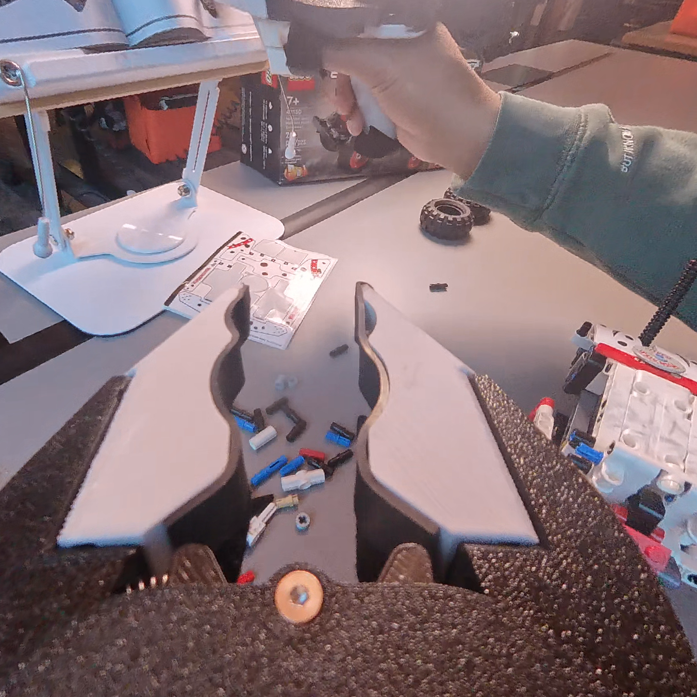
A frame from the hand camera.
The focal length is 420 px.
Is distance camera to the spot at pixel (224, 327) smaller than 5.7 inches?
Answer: yes
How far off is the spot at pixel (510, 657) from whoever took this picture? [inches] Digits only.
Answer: 2.0
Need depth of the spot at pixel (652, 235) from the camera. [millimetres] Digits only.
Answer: 275
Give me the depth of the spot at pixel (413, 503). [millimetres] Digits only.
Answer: 70
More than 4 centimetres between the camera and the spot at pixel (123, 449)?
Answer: yes
